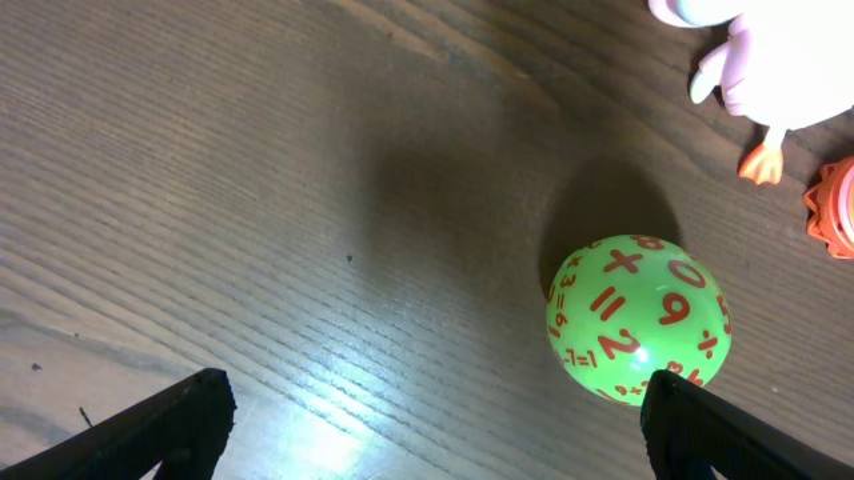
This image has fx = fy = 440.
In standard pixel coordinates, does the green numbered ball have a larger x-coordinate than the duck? no
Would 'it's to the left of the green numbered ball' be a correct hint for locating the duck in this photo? no
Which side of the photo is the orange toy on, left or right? right
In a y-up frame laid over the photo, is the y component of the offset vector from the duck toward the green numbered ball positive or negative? negative
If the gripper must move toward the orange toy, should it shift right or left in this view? right
